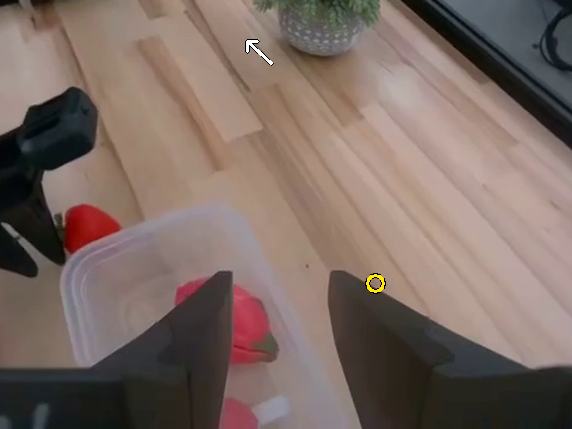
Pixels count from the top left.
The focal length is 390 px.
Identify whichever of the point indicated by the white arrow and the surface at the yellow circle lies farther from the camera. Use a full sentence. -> Out of the point indicated by the white arrow and the surface at the yellow circle, the one further from the camera is the point indicated by the white arrow.
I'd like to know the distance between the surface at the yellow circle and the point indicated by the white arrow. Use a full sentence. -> Measured in 3D, the distance from the surface at the yellow circle to the point indicated by the white arrow is 30.0 cm.
